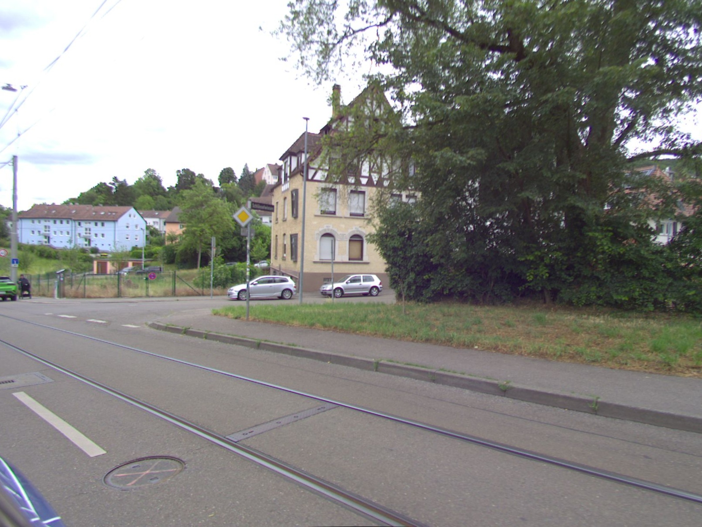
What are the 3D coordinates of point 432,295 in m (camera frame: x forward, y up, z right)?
(13.36, -0.95, 2.52)

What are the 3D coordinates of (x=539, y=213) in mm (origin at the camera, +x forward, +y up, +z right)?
(9990, 1130, 4373)

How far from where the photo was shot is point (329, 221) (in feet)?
102

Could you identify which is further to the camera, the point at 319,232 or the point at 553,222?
the point at 319,232

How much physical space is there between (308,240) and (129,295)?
1182cm

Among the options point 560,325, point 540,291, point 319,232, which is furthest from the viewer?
point 319,232

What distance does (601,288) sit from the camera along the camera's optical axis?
10434 millimetres

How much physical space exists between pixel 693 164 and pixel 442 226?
7.77m

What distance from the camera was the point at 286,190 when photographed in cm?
3595

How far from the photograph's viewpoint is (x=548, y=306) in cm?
1119

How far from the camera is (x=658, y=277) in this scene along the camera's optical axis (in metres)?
9.99

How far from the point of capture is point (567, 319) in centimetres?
869

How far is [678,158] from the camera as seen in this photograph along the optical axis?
12.5 metres

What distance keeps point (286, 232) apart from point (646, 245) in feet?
92.1

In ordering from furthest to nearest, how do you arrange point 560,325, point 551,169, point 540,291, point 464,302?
point 464,302
point 540,291
point 551,169
point 560,325

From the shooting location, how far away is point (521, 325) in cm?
821

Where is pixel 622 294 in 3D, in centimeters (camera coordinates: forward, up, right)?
(1016, -70, 642)

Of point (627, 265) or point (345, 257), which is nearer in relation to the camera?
point (627, 265)

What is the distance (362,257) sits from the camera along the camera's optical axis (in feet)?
106

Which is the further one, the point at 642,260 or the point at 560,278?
the point at 560,278

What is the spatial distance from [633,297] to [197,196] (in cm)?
6806

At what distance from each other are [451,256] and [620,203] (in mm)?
4390

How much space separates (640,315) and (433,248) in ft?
17.6
